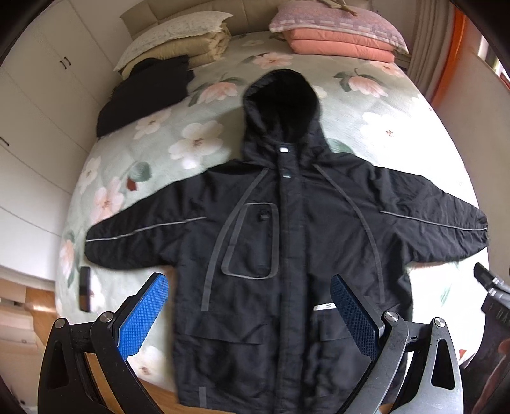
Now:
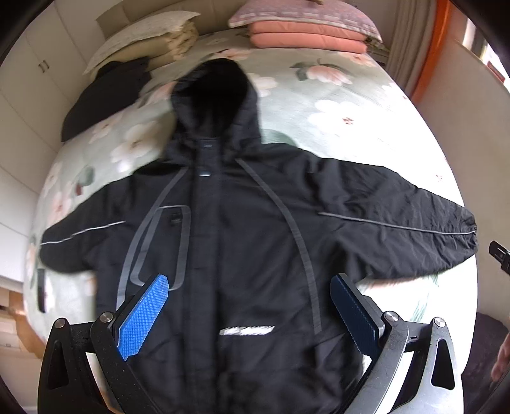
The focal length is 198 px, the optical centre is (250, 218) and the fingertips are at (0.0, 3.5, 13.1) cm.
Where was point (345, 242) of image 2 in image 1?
[400, 234]
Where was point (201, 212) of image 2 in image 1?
[289, 209]
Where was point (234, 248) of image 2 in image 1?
[319, 239]
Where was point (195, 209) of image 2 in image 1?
[284, 206]
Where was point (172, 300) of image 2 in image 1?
[268, 286]
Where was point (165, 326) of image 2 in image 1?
[260, 310]
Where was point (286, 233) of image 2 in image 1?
[359, 227]
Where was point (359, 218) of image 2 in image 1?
[407, 216]
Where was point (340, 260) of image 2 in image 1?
[397, 247]
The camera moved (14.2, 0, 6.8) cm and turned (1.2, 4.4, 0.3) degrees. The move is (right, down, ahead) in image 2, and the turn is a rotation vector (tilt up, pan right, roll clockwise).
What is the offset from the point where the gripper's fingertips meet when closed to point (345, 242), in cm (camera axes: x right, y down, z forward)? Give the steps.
Same point in image 1: (400, 234)
Lens distortion: too large to triangulate
Estimated depth ≈ 29.4 cm
Right of the camera ≈ 15.4 cm
Down from the camera ≈ 4.0 cm
From the fingertips = (right, down, depth) − fingertips = (15.4, 4.0, 29.4) − (0.0, 3.5, 13.1) = (15.4, 0.5, 16.3) cm
Between the fingers? no
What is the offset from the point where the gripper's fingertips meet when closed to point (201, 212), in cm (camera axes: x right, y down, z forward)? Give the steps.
Same point in image 1: (289, 209)
Lens distortion: small
With the camera's turn undone = (289, 209) rotated by (-1.2, -4.4, -0.3) degrees = (273, 213)
Parallax in x = 273 − 201 = 72 px
Pixels from centre = 273 − 250 = 23 px
Depth = (focal length × move right − pixels from centre × move ahead) ÷ parallax = (198 × 14.2 − 23 × 6.8) ÷ 72 = (2811.6 − 156.4) ÷ 72 = 2655.2 ÷ 72 = 36.9 cm
Right of the camera ≈ -9.3 cm
Down from the camera ≈ -1.1 cm
From the fingertips = (right, down, depth) − fingertips = (-9.3, -1.1, 36.9) − (0.0, 3.5, 13.1) = (-9.3, -4.6, 23.8) cm
Between the fingers? no
